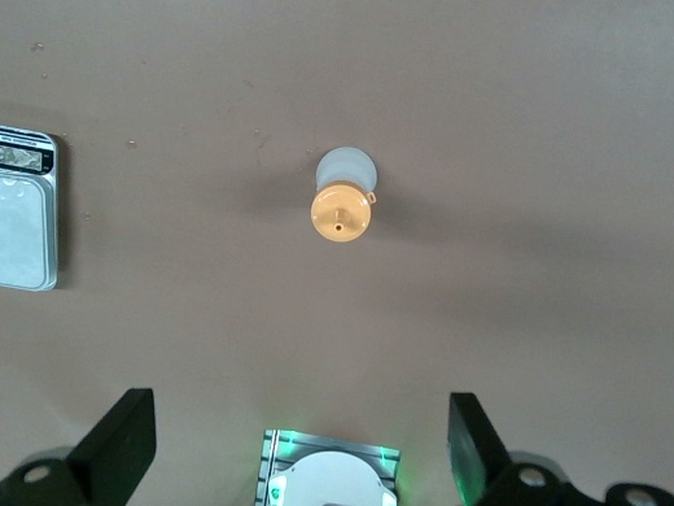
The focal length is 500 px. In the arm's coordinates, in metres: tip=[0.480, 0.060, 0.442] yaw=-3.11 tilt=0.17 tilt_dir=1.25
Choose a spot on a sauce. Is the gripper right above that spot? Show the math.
Sauce: pixel (344, 200)
Where the gripper would land: (342, 198)
Offset right in the picture ~ 0.002 m
Offset up in the picture ~ -0.002 m
Picture right, in the arm's axes = (cos(yaw), sin(yaw)) = (cos(-3.11), sin(-3.11)) = (-1.000, -0.032)
Picture up, in the arm's axes = (-sin(yaw), cos(yaw)) = (0.032, -1.000)
Move = offset right * picture right + offset up * picture up = 0.002 * (-1.000, -0.032) + (-0.002) * (0.032, -1.000) = (-0.002, 0.002) m
Goal = tip + move = (0.480, 0.060) + (-0.002, 0.002) = (0.478, 0.062) m
Length of the move = sqrt((-0.002)**2 + 0.002**2) = 0.003 m
Lined up (within 0.02 m)? 0.003 < 0.02, so yes
